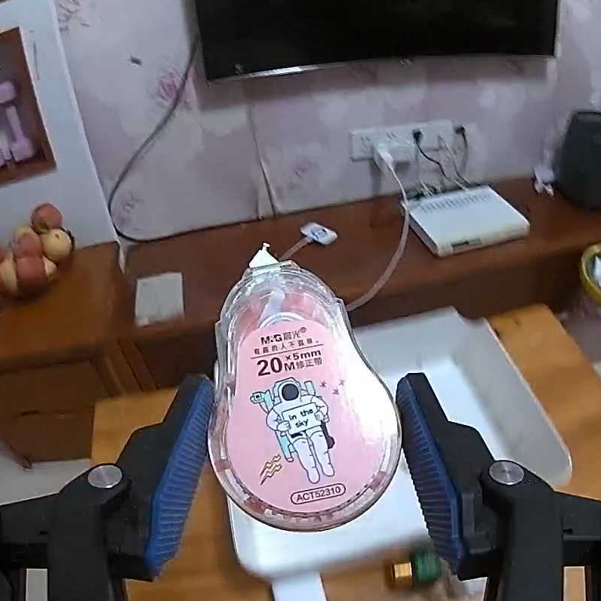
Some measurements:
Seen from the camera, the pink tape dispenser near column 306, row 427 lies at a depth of 4 in.
